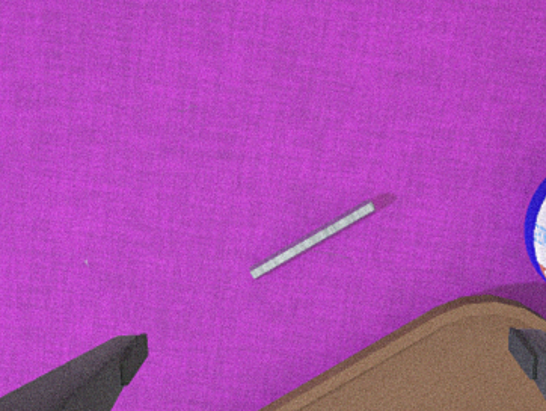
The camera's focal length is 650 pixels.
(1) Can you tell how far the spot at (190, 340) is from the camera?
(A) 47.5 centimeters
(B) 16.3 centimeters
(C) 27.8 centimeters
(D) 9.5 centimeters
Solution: C
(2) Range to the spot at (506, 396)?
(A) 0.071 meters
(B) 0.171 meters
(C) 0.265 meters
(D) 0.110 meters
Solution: C
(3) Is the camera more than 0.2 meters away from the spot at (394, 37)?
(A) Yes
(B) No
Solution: A
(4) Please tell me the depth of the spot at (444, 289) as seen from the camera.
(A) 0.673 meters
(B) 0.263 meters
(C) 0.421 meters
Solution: B
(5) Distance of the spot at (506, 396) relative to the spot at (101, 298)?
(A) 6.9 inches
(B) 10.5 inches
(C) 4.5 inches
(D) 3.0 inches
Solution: A
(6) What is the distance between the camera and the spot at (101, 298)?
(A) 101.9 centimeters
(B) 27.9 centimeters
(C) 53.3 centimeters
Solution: B
